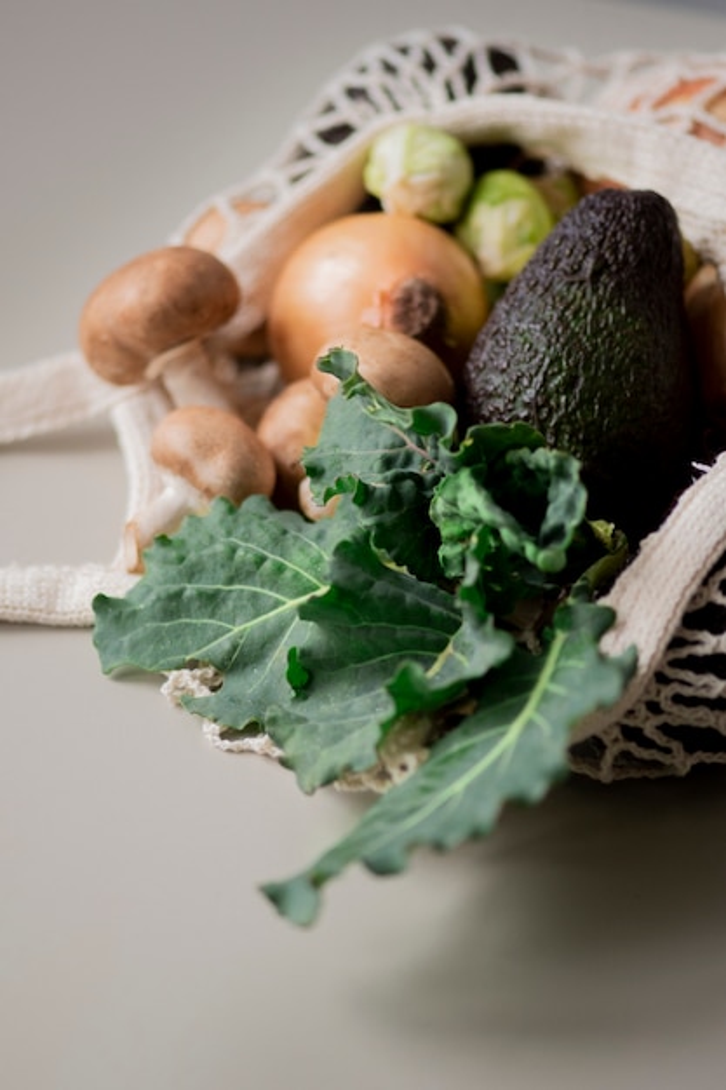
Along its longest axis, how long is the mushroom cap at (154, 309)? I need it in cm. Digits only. 5
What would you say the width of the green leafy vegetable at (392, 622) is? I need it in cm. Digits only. 14
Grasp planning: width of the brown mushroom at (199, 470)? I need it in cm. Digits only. 3
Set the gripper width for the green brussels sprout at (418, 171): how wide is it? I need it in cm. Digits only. 4
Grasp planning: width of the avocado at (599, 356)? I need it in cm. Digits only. 6
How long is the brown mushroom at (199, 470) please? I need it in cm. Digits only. 5
